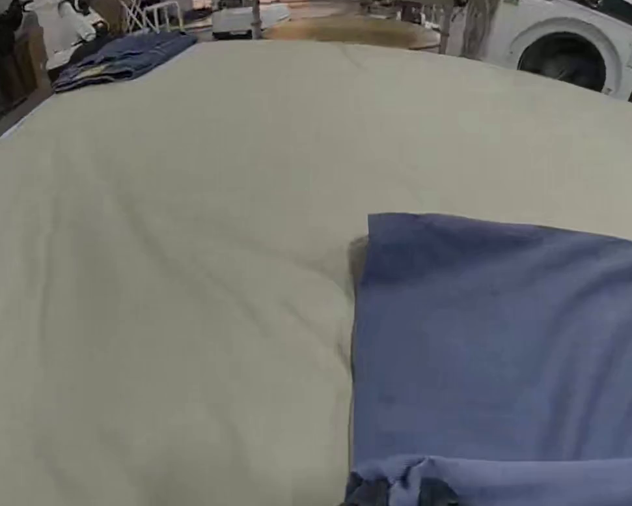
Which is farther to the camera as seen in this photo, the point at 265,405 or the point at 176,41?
the point at 176,41

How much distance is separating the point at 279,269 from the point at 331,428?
11.3 cm

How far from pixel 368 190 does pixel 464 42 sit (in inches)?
52.72

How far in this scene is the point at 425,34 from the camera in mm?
1389

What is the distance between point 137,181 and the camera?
0.347 metres

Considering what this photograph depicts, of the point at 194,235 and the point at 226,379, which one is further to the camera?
the point at 194,235

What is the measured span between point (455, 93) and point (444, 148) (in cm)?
20.2

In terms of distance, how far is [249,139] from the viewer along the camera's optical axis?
386 millimetres

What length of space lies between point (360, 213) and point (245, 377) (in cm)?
15.4

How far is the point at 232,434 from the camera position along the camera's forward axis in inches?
6.84

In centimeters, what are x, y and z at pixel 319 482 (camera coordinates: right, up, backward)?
(-0.2, -10.8, -15.3)

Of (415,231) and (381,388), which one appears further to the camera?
(415,231)

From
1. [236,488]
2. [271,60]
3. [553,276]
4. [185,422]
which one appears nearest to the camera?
[236,488]

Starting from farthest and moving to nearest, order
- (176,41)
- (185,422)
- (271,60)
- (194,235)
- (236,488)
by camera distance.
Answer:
(176,41) > (271,60) > (194,235) > (185,422) > (236,488)

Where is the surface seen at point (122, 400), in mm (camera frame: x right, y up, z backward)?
(-117, -79, -189)

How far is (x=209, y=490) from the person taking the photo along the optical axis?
0.504ft

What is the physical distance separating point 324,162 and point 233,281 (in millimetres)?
155

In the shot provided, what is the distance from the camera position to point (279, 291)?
0.778ft

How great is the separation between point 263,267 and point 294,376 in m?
0.085

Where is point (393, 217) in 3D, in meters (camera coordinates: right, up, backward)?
(0.051, 0.025, -0.247)

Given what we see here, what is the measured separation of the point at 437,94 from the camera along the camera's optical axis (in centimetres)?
49.3

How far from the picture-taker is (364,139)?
37.9 cm

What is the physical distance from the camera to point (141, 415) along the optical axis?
18.3cm
